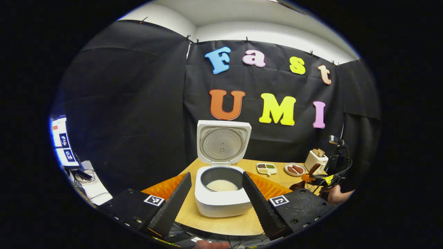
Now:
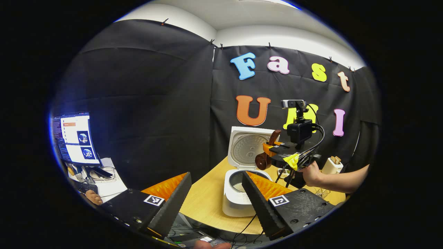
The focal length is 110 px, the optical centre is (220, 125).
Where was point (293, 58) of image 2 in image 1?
[270, 52]
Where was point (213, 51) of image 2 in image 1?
[188, 46]
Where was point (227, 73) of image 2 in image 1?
[201, 68]
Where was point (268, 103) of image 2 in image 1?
[242, 96]
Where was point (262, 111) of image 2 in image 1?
[237, 105]
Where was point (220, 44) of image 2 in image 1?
[196, 39]
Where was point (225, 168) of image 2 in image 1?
[198, 166]
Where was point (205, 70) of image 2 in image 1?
[178, 66]
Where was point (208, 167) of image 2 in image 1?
[186, 165]
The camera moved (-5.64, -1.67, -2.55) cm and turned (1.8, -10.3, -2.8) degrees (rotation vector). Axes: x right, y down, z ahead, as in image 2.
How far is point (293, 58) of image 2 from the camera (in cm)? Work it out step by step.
Same point in image 1: (270, 52)
Lens distortion: too large to triangulate
Depth ≈ 69.7 cm
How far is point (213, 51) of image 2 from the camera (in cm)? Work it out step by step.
Same point in image 1: (188, 46)
Lens distortion: too large to triangulate
Depth ≈ 91.7 cm
